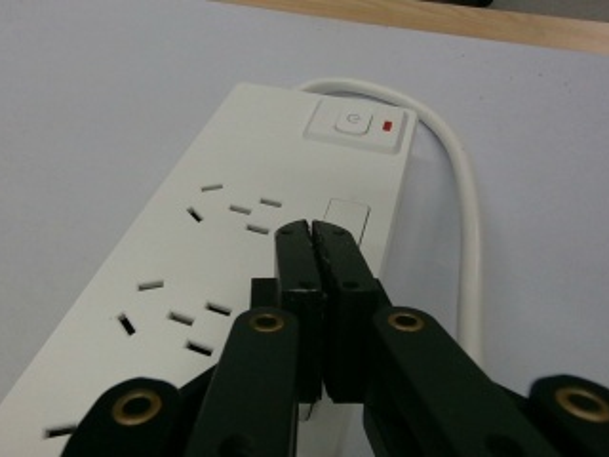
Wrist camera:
I want to know how far the power strip at [233, 237] is from the camera.
around 13.5 centimetres
What is the distance between the camera and the red light at [387, 126]?
around 17.0 centimetres
Estimate, in the real 3D scene, the distance from the spot at [280, 50] to the power strip at [233, 237].
around 17.1 centimetres
